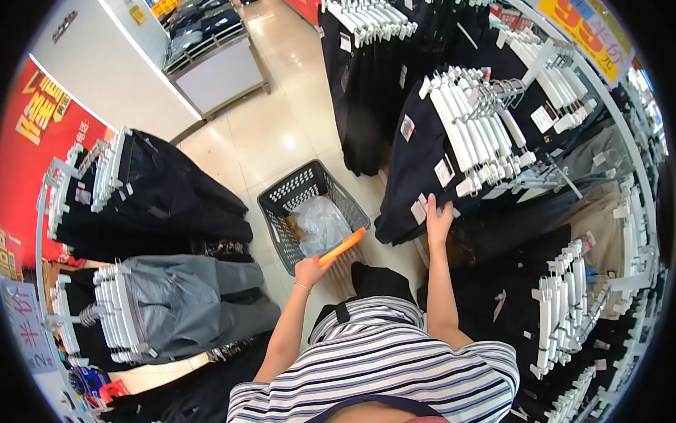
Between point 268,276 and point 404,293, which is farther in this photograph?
point 268,276

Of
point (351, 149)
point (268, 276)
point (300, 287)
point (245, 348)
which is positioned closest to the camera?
point (300, 287)

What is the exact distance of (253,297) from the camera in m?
1.360

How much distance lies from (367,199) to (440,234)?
1.144m

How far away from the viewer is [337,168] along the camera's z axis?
1.668 metres

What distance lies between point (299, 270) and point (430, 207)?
387 millimetres

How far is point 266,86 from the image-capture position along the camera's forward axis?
1.891 metres

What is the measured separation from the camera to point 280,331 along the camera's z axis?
445 mm

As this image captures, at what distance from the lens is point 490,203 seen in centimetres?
106.4

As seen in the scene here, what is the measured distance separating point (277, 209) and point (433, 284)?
3.324 feet

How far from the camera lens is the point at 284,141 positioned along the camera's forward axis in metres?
2.130

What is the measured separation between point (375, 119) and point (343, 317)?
33.44 inches

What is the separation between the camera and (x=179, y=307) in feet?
1.785

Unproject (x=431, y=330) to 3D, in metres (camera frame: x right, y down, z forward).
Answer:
(0.195, 0.246, 0.388)

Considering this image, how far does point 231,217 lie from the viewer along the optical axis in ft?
4.421

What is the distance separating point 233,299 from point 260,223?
0.609 m

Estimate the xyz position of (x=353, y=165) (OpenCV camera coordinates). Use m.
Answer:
(0.107, -0.326, 1.550)

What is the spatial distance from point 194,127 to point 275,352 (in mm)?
2401

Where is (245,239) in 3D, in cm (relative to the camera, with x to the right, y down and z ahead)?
(-64.7, 19.5, 145.6)

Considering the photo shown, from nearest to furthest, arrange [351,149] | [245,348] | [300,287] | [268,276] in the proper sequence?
[300,287]
[245,348]
[351,149]
[268,276]

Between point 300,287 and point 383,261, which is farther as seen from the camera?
point 383,261

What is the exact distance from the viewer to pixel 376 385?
19.5 centimetres

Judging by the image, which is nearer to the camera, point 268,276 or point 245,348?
point 245,348
